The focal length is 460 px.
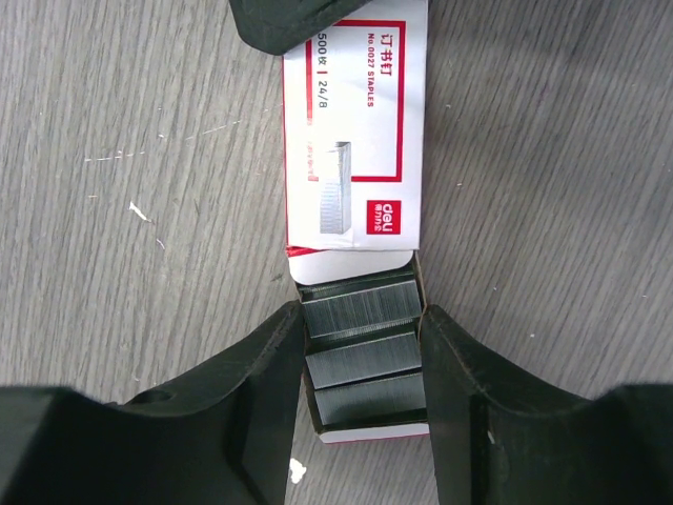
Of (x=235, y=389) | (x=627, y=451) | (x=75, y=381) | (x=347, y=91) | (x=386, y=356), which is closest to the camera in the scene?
(x=627, y=451)

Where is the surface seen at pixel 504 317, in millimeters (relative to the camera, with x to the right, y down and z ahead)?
(55, 21, 146)

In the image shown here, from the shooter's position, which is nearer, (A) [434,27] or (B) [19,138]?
(A) [434,27]

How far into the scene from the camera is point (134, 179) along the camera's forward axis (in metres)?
0.150

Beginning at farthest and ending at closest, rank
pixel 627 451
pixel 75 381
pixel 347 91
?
pixel 75 381
pixel 347 91
pixel 627 451

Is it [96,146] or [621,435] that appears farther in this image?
[96,146]

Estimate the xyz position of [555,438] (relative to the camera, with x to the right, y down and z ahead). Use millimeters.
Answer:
(22, 19, 44)

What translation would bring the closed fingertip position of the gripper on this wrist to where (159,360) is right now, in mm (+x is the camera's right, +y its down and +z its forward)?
(-70, 18, 14)

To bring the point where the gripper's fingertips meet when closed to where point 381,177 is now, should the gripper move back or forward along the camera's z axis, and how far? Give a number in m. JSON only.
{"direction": "back", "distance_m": 0.020}

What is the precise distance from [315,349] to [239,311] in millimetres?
30

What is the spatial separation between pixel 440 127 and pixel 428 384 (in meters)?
0.076

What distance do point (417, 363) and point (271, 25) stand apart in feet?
0.347

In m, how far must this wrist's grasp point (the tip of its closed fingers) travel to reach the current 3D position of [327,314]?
0.013

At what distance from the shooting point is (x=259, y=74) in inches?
5.44

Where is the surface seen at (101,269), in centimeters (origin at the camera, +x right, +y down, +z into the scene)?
(-7.8, 0.6, 15.8)

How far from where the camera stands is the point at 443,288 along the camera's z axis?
0.478ft

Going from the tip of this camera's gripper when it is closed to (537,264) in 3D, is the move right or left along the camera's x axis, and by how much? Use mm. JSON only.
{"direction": "right", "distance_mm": 56}

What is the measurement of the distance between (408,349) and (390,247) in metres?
0.035

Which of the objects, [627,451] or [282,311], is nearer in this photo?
[627,451]

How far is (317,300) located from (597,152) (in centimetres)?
9.6

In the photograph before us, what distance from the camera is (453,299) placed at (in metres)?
0.146

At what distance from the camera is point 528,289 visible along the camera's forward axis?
14.3cm

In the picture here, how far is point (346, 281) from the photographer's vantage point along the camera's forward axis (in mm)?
140

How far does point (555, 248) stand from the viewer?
0.456 feet

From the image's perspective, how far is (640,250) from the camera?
0.136m

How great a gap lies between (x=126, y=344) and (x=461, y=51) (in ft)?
0.477

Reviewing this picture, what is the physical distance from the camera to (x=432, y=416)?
4.81 inches
